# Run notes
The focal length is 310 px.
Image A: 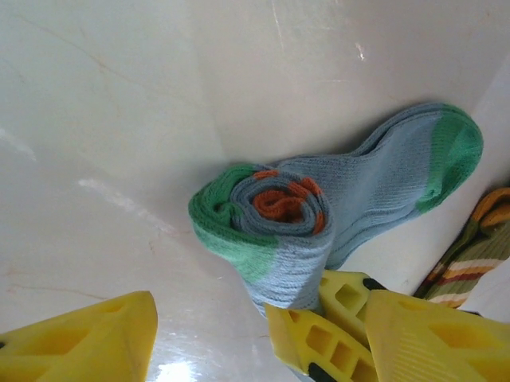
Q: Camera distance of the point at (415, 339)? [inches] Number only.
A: 2.6
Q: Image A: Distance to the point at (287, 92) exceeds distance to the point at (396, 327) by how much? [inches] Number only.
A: 2.1
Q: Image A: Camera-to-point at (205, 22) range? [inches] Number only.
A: 4.0
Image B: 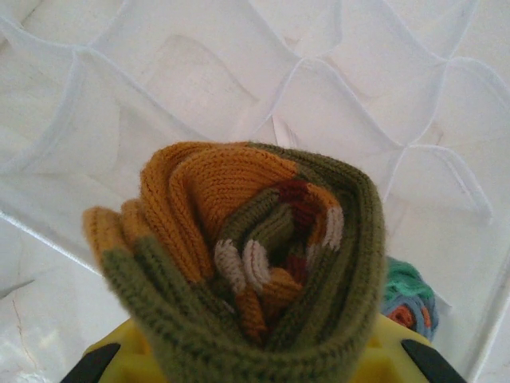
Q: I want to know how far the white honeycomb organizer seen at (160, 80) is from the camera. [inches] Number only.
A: 9.0
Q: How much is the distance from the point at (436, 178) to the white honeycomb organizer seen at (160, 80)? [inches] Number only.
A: 9.9
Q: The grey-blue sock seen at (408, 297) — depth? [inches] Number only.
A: 6.6
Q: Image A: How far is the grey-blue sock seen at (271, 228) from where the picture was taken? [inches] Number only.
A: 4.5
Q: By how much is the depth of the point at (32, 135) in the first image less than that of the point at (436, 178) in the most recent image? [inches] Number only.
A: 7.2
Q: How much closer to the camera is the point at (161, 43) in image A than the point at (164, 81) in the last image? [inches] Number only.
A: 5.1
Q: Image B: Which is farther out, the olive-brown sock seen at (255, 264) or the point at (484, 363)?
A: point at (484, 363)
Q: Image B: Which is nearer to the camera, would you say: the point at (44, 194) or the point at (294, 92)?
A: point at (44, 194)
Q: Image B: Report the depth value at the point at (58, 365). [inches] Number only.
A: 8.2
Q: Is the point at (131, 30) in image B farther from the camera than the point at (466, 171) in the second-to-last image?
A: yes
